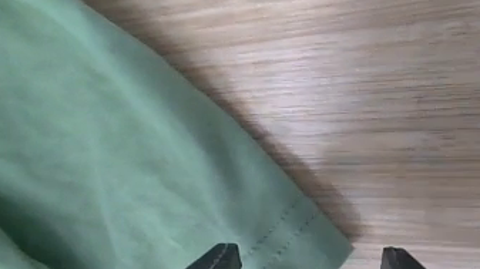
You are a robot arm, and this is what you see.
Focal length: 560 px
### How far is the green cloth @ x=50, y=168 from me, looking through this camera? Answer in a sentence.
It's 196 mm away.

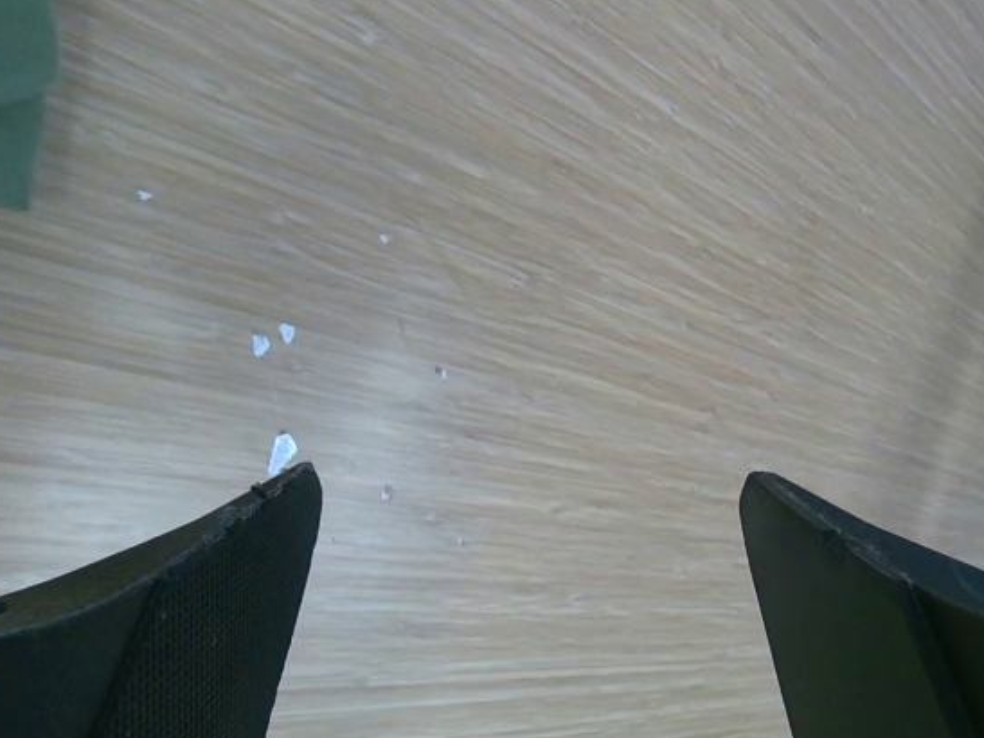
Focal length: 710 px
### How far is the green cloth @ x=17, y=44 from me, looking through this camera? Answer in a sentence.
It's 174 mm away.

